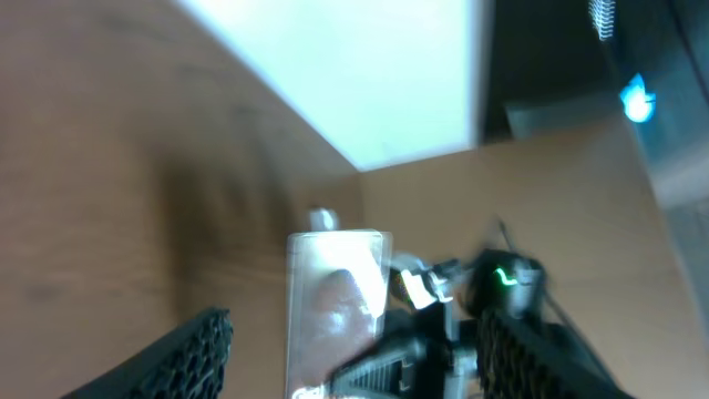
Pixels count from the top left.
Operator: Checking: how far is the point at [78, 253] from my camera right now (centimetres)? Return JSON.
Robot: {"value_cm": 27.3}
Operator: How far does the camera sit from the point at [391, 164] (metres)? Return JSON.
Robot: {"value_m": 1.150}
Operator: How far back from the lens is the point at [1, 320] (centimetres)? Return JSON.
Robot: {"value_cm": 22.2}
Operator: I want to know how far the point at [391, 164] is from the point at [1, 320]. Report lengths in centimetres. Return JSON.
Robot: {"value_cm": 100.2}
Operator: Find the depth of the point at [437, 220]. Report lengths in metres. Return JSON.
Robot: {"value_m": 1.070}
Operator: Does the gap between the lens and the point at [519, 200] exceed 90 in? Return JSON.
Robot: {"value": false}
